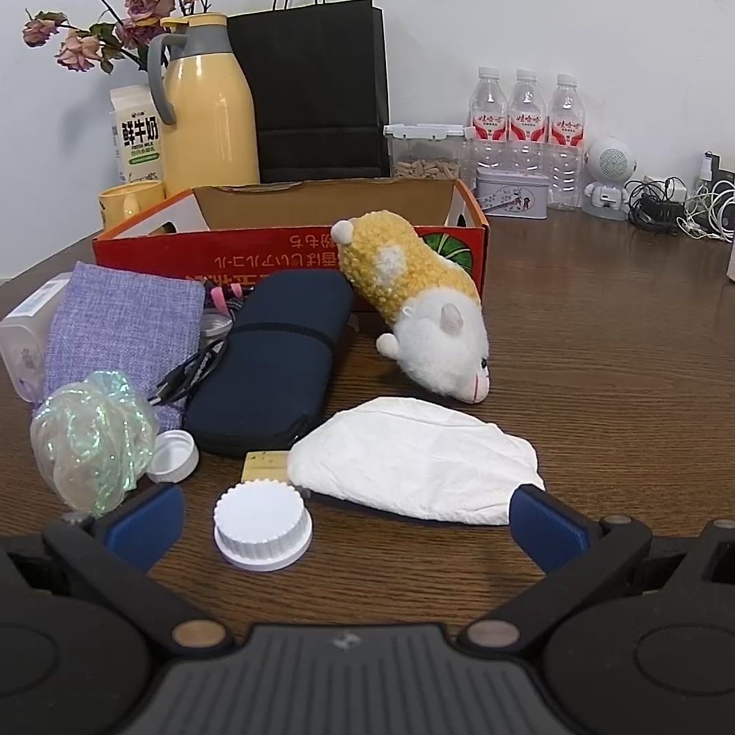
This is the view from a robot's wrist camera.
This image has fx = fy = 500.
The camera defines the axes x forward, y right, z up. What's the position of the plush toy relative to it in mm?

271, 46, 34

Estimate where the white lid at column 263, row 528 is relative to the camera in 3D, returning x, y, z in mm with axes x forward, y right, z up.

189, -33, -63

